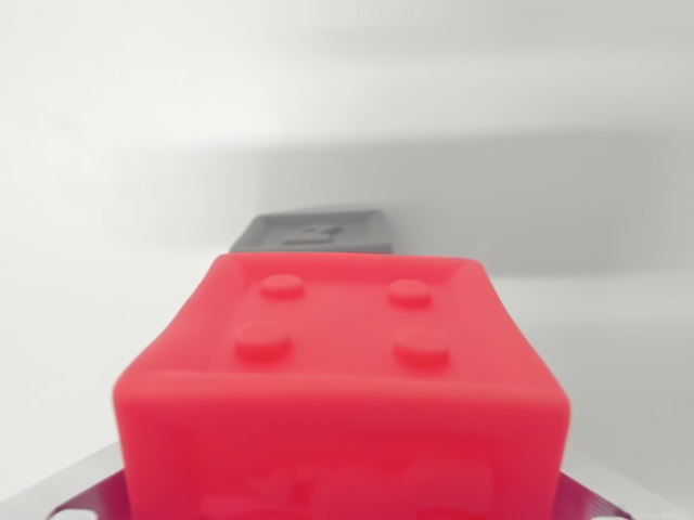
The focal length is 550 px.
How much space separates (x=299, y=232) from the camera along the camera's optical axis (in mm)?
210

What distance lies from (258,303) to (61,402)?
215mm

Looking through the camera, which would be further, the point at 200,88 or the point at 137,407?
the point at 200,88

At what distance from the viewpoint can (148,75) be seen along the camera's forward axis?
0.709 feet

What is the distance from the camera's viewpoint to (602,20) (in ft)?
0.69

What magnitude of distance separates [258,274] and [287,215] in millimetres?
134

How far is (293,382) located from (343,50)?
0.574 ft

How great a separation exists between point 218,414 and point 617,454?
0.25 m

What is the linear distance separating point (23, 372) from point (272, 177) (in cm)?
14.7

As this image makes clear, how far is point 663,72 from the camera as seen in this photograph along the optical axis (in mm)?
215

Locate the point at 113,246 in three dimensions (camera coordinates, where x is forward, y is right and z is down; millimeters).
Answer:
(235, -103, -7)

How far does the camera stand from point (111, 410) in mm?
257

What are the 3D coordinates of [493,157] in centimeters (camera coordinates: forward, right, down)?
(22.4, 5.6, -4.2)

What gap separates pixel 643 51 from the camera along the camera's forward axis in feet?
0.70

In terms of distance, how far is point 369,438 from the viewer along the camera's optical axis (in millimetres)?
68

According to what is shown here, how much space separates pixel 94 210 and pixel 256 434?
0.19 meters

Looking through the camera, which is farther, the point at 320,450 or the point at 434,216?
the point at 434,216

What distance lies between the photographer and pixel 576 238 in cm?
23.3

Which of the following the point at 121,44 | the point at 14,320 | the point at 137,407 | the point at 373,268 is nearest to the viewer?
the point at 137,407

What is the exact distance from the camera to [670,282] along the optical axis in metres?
0.24

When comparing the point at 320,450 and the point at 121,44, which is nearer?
the point at 320,450

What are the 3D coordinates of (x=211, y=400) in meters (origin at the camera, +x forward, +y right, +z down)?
(0.067, -0.017, 0.017)

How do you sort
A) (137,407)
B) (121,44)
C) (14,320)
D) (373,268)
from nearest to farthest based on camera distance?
(137,407) < (373,268) < (121,44) < (14,320)
